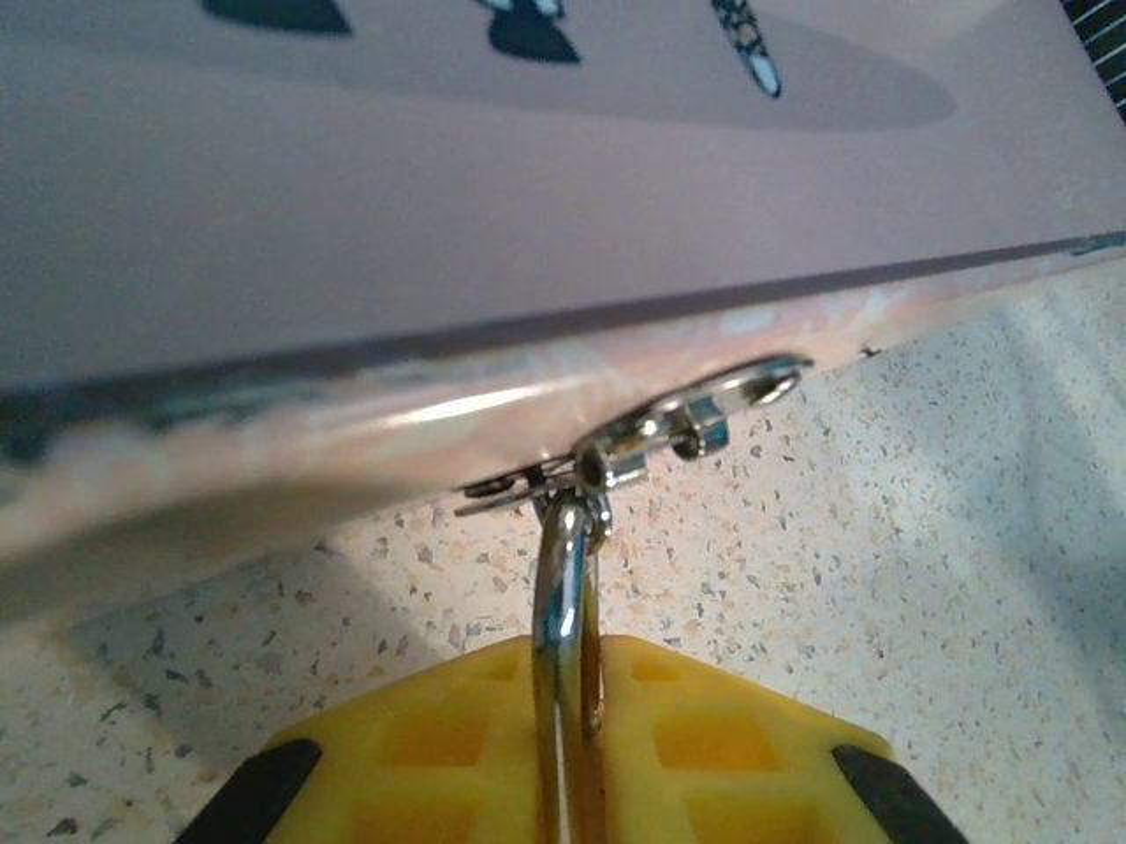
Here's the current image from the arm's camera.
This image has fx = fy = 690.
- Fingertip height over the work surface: 2.7 centimeters.
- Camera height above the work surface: 11.0 centimeters.
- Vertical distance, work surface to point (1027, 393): 0.0 centimeters.
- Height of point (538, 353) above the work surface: 8.2 centimeters.
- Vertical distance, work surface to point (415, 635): 0.0 centimeters.
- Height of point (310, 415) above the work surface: 8.1 centimeters.
